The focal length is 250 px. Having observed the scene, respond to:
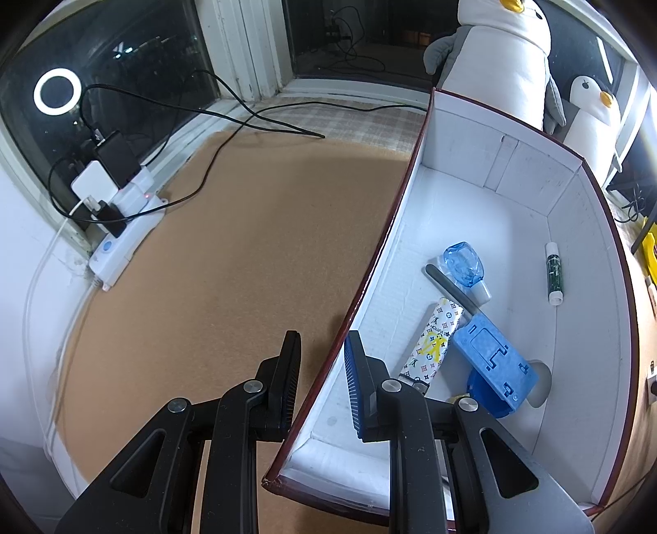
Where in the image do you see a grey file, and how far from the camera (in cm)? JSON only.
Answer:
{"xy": [451, 288], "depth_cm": 18.8}

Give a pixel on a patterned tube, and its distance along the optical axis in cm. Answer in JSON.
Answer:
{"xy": [433, 341], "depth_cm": 16.2}

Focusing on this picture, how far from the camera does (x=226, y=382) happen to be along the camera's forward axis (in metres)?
0.169

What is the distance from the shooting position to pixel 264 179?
27.6 centimetres

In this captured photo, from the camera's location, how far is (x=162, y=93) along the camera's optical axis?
0.270 metres

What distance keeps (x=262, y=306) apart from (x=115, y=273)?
7.71 inches

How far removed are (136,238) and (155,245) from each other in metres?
0.030

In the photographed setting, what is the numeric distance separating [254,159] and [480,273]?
0.959 feet

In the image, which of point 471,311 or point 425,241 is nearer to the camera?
point 471,311

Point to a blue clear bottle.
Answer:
(465, 266)

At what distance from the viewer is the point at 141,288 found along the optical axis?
0.216 m

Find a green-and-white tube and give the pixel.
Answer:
(554, 273)

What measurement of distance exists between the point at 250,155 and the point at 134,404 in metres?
0.324

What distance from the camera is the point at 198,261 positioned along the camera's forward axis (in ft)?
0.740

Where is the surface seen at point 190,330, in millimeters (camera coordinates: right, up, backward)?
(-114, -49, -191)

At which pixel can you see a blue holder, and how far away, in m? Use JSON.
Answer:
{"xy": [493, 362], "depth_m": 0.141}

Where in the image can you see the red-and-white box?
(369, 279)

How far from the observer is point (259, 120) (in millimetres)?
360

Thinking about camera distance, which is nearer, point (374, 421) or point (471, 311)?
point (374, 421)

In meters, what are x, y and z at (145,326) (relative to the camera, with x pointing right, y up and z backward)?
(-0.172, -0.051, -0.195)

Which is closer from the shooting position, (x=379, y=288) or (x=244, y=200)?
(x=379, y=288)

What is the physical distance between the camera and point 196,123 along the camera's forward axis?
35.0 cm

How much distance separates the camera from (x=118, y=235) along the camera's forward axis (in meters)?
0.219
